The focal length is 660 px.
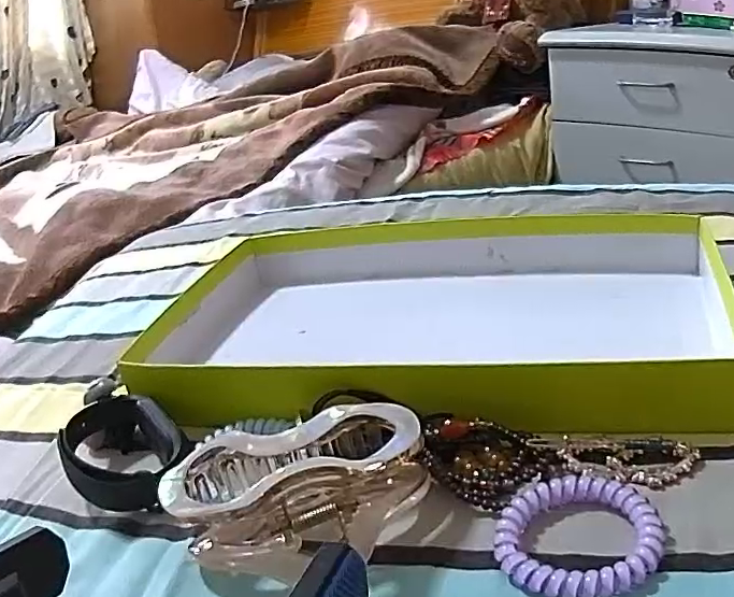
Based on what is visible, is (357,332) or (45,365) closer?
(357,332)

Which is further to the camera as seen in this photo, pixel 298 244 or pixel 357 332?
pixel 298 244

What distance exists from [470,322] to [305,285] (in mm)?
126

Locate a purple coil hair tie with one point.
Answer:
(579, 538)

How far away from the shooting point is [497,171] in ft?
3.77

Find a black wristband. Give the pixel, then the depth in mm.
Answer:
(114, 454), 297 mm

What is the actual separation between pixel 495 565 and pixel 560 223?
0.22m

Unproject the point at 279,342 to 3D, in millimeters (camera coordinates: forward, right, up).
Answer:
(353, -47, -22)

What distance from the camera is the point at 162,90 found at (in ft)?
6.88

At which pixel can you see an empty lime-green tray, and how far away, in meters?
(451, 396), 0.249 meters

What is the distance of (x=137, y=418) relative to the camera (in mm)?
295

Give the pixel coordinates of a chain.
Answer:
(635, 463)

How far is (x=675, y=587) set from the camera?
165 millimetres

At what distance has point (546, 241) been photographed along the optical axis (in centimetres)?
36.6

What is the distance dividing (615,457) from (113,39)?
2718mm

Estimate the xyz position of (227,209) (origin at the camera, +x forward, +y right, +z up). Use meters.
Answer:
(0.828, -0.181, 0.114)

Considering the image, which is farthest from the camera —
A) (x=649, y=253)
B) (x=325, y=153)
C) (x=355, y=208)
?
(x=325, y=153)

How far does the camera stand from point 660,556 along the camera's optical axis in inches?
6.82

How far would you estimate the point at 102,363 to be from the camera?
38.6 cm

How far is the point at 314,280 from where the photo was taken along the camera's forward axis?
418mm

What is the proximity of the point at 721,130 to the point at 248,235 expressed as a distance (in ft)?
2.63
